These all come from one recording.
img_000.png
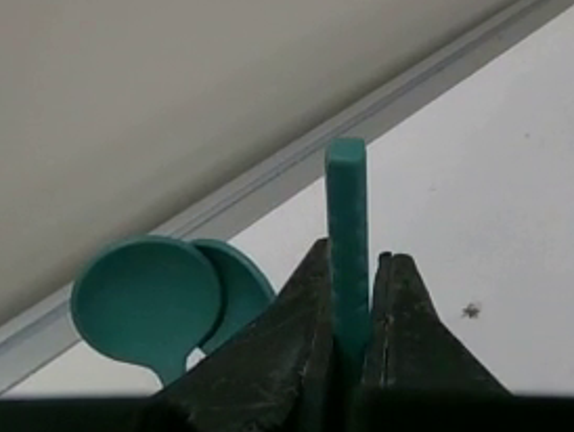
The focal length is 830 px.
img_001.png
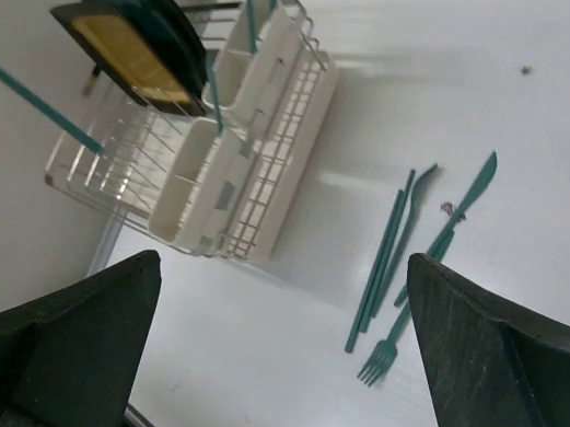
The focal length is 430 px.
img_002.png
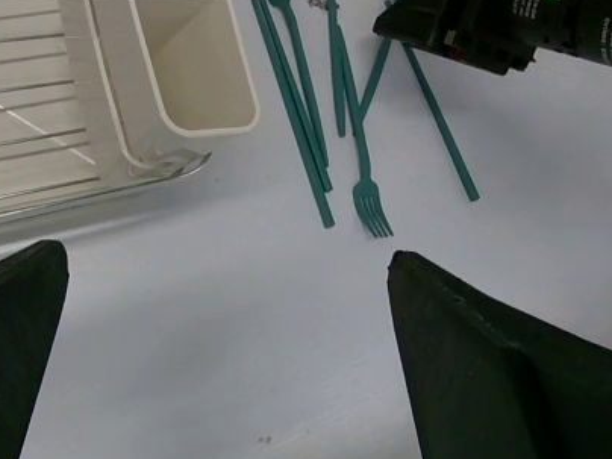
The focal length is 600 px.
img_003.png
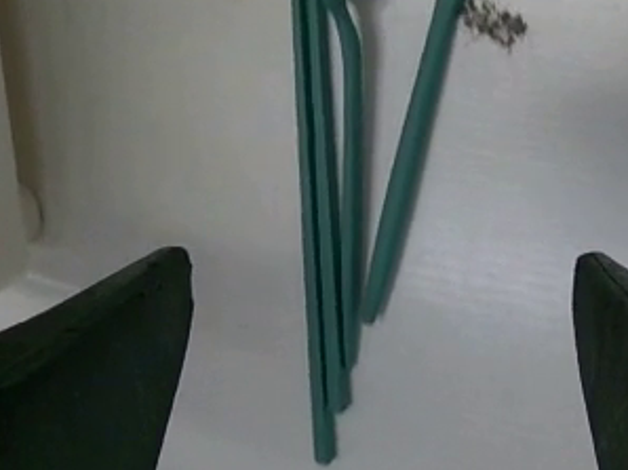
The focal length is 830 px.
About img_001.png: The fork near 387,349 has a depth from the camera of 43.8 centimetres.
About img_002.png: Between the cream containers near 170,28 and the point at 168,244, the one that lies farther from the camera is the point at 168,244.
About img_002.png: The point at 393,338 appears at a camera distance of 46.4 centimetres.
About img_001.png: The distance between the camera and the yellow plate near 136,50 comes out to 56.3 centimetres.
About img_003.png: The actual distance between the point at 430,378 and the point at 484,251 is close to 5.5 centimetres.
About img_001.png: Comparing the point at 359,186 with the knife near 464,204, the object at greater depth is the point at 359,186.
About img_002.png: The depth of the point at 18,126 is 35.1 centimetres.
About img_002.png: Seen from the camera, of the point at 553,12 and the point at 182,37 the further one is the point at 553,12.
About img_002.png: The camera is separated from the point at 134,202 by 39.0 centimetres.
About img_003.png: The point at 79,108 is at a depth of 34.3 centimetres.
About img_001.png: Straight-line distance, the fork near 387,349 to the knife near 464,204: 16.9 centimetres.
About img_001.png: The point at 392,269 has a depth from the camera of 45.9 centimetres.
